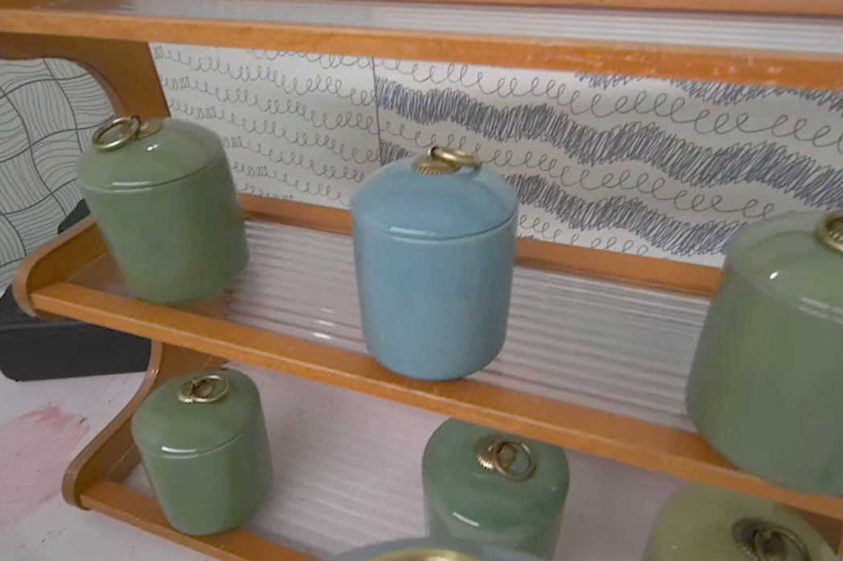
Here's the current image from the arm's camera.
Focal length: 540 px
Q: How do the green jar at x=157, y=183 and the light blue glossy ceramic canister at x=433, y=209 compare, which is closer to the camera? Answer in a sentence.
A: Weighing the green jar at x=157, y=183 against the light blue glossy ceramic canister at x=433, y=209 for camera distance, the nearer is the light blue glossy ceramic canister.
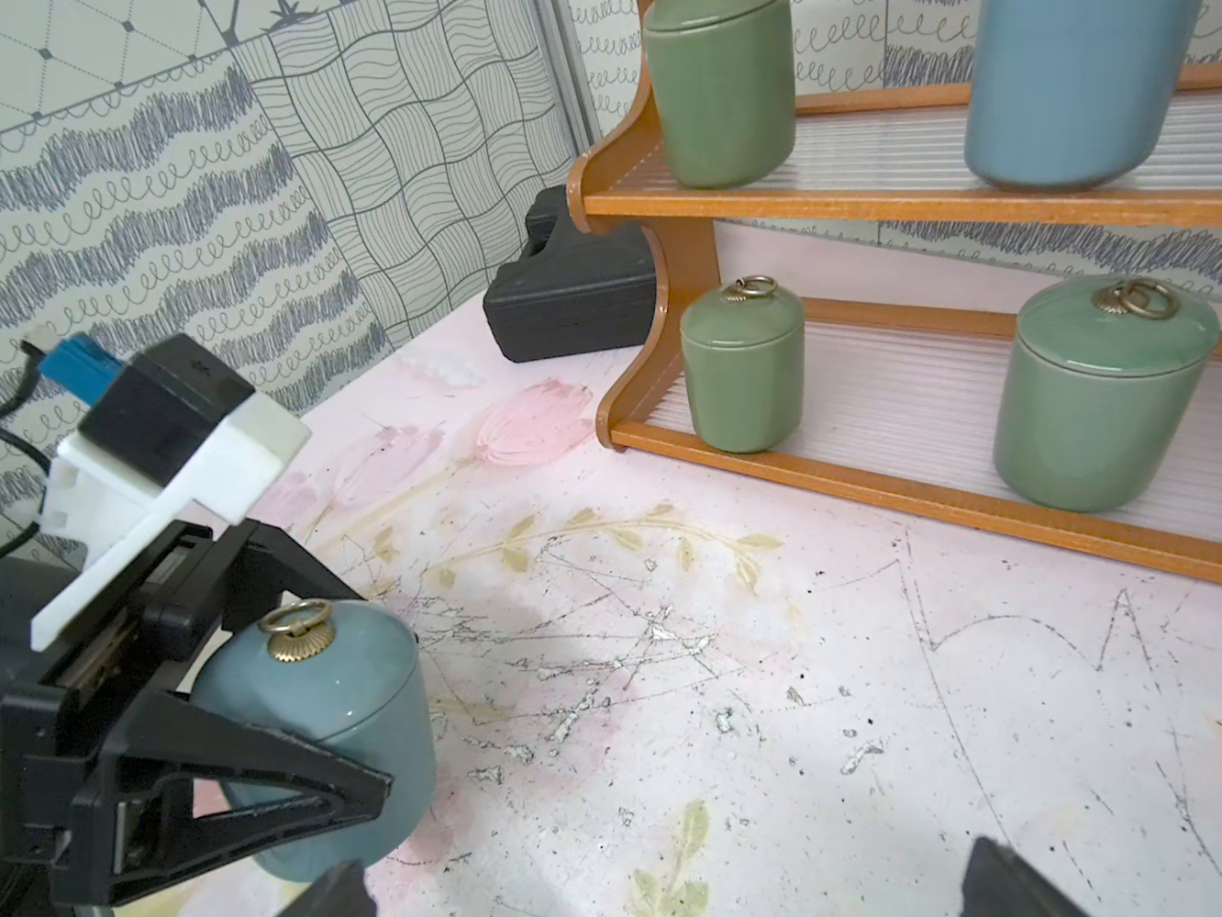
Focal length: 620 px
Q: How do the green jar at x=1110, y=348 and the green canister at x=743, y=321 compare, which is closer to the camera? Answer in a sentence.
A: Weighing the green jar at x=1110, y=348 against the green canister at x=743, y=321 for camera distance, the nearer is the green jar.
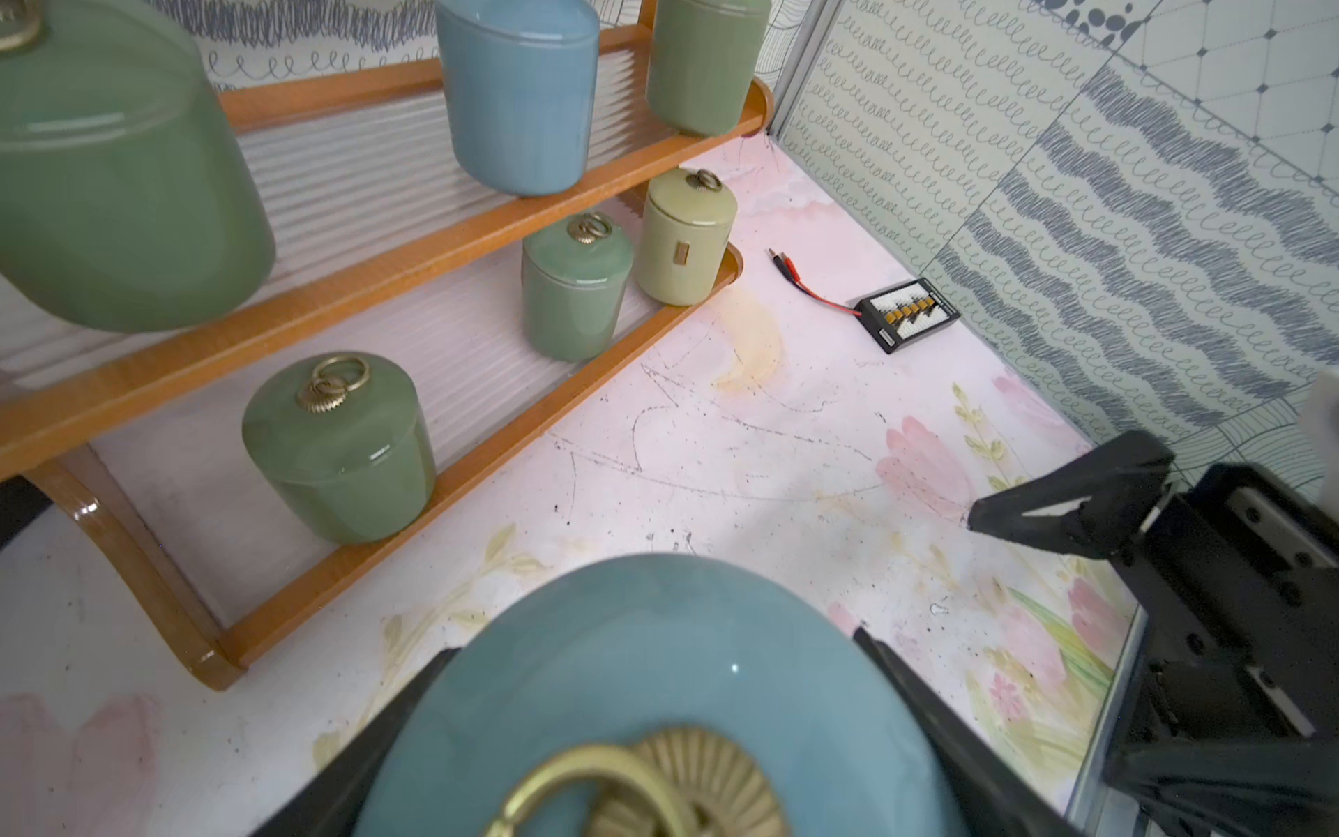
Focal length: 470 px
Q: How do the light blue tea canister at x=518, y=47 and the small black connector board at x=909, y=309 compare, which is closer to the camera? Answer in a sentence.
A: Weighing the light blue tea canister at x=518, y=47 against the small black connector board at x=909, y=309 for camera distance, the nearer is the light blue tea canister.
